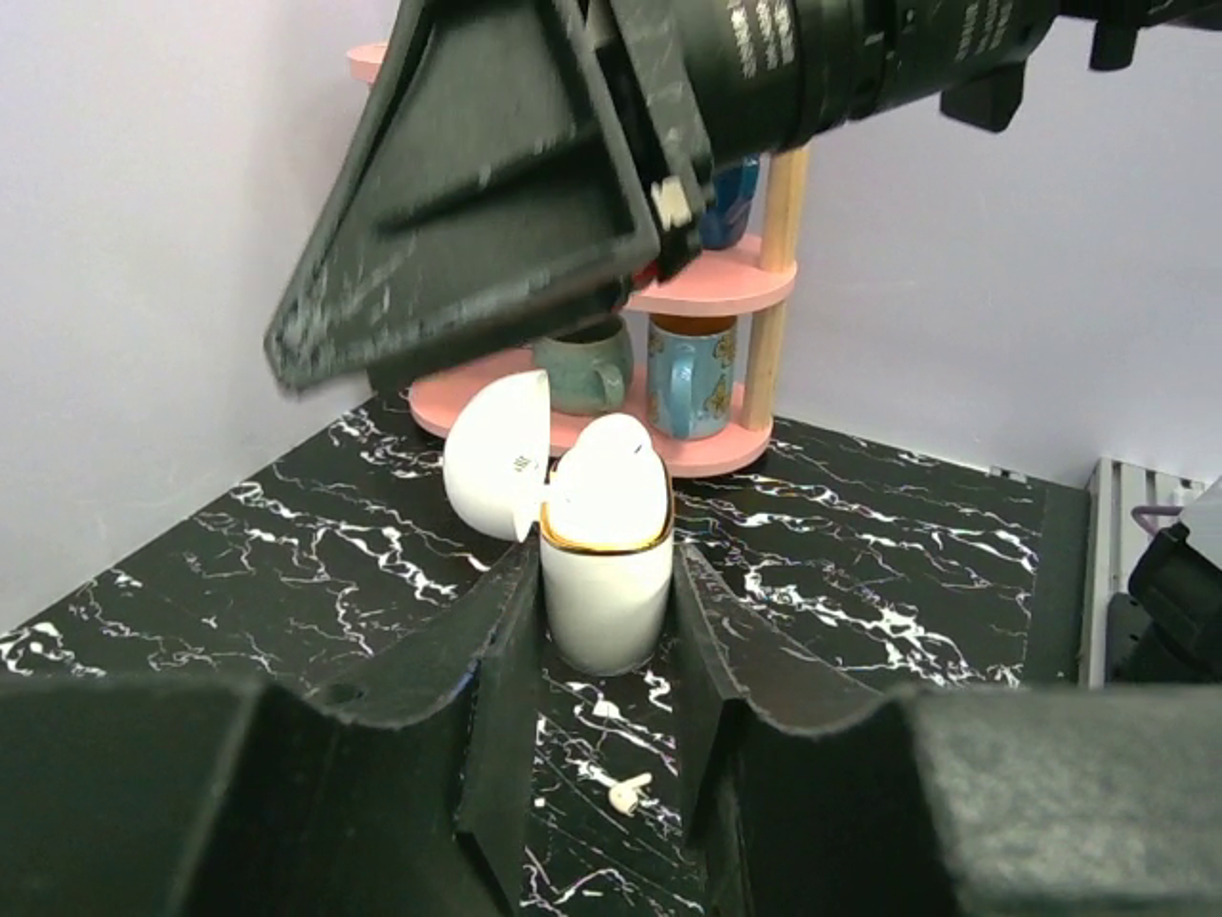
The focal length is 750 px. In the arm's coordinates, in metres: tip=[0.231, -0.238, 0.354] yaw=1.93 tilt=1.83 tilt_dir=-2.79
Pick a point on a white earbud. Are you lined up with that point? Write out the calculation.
White earbud: pixel (621, 793)
Going straight down, the gripper lands: below the image
Gap right in the image ≈ 0.001 m
Gap up in the image ≈ 0.158 m
Image right, in the arm's axes = (cos(yaw), sin(yaw)) = (cos(1.93), sin(1.93)) = (-0.352, 0.936)
Image up, in the arm's axes = (-sin(yaw), cos(yaw)) = (-0.936, -0.352)
Move = gap right * image right + gap up * image up = 0.001 * (-0.352, 0.936) + 0.158 * (-0.936, -0.352) = (-0.148, -0.055) m
Goal = tip + move = (0.231, -0.238) + (-0.148, -0.055) = (0.083, -0.293) m
Distance to move = sqrt((-0.148)^2 + (-0.055)^2) = 0.158 m
Lined up (within 0.02 m)? 0.158 >= 0.02, so no
